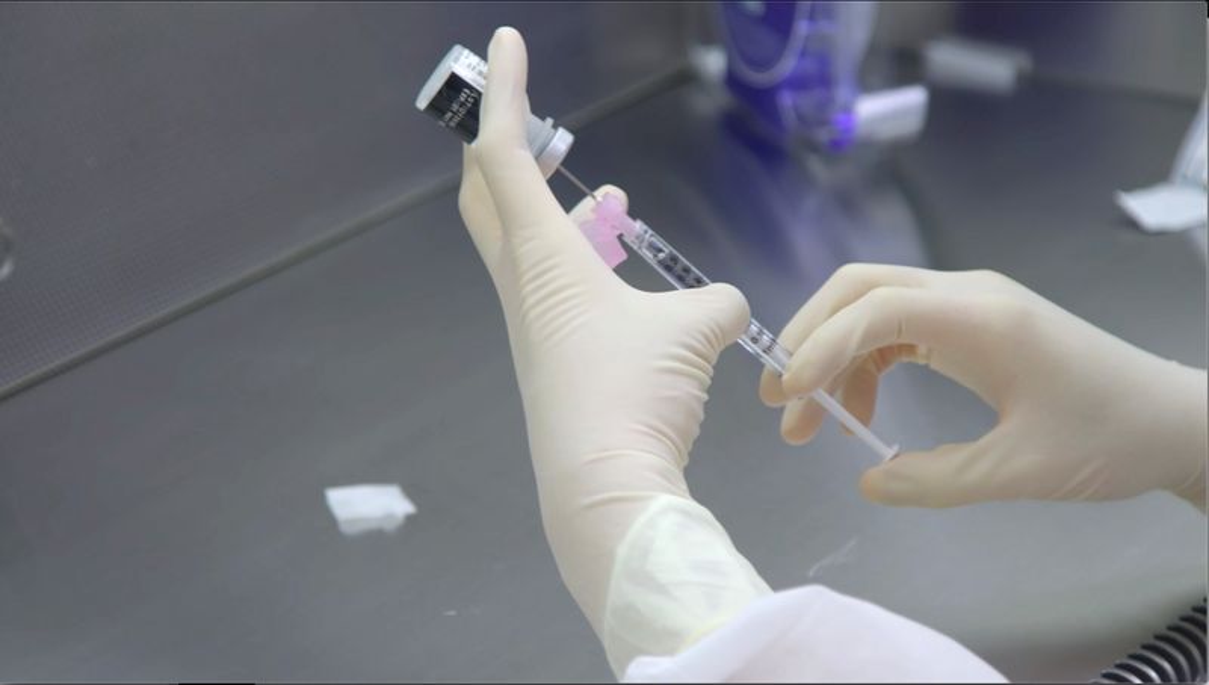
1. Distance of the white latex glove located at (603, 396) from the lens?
715 millimeters
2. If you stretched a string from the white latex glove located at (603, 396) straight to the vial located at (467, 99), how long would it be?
124 millimeters
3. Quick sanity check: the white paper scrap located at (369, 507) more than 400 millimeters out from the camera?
yes
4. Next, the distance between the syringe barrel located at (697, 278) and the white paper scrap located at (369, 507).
175 millimeters
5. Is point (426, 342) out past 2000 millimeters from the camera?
no
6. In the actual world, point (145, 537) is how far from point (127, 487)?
36 millimeters
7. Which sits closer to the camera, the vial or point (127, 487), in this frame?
the vial
